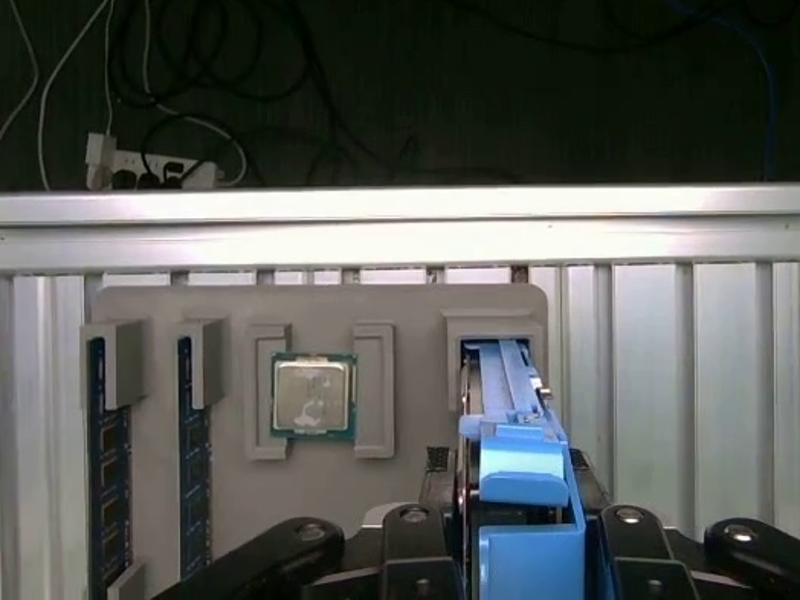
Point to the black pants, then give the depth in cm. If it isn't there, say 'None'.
None
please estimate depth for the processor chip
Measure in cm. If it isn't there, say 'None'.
Approximately 26.4cm.
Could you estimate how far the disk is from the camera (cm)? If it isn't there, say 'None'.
Approximately 12.8cm.
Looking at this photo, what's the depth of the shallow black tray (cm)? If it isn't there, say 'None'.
None
